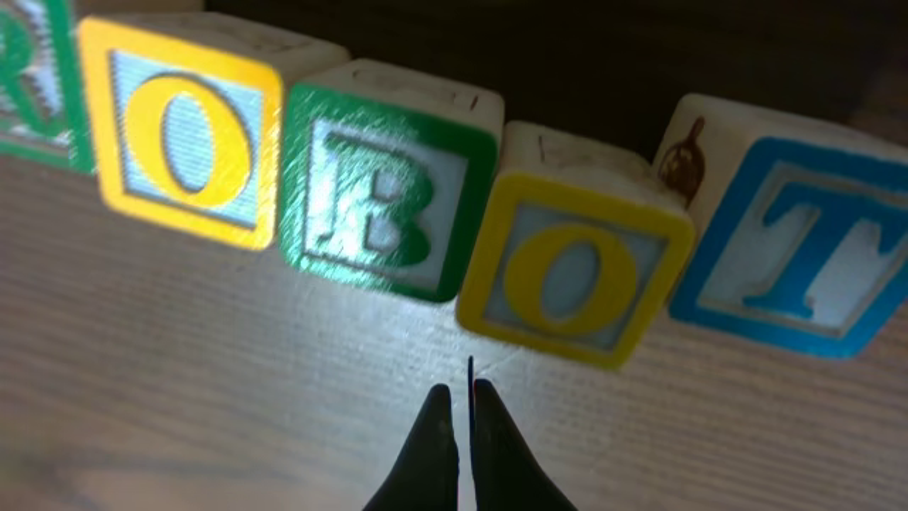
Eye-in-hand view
To grasp the yellow block at pixel (603, 219), what opening width is needed? Answer: Looks like 29 mm.
what's the real distance the yellow block at pixel (603, 219) to the cube at pixel (792, 183) Answer: Approximately 24 mm.
How far back from the lens is the cube at pixel (792, 183)? Answer: Close to 59 mm.
